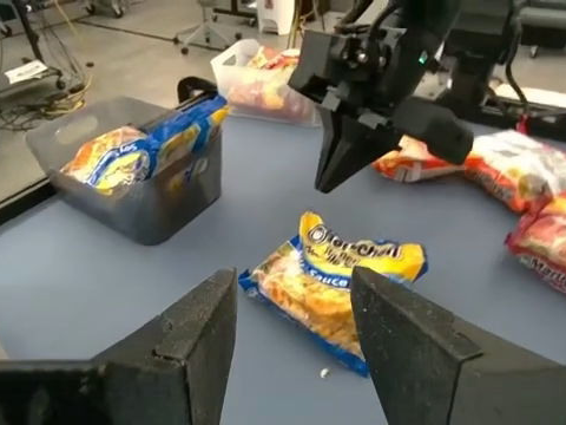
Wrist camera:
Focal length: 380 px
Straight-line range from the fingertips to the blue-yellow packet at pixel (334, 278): 20 cm.
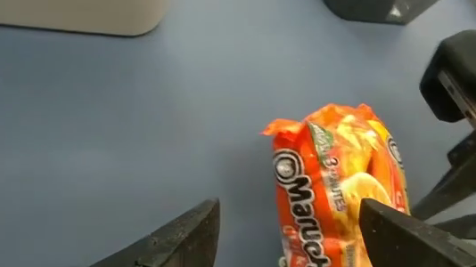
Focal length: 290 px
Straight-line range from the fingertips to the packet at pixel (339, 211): 2 cm.
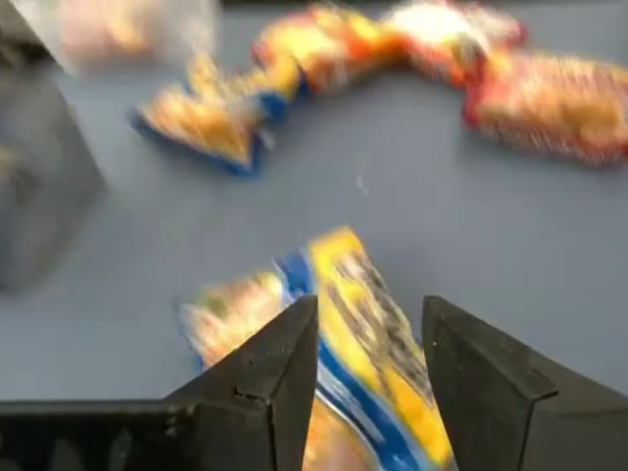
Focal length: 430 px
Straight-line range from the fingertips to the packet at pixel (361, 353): 9 cm.
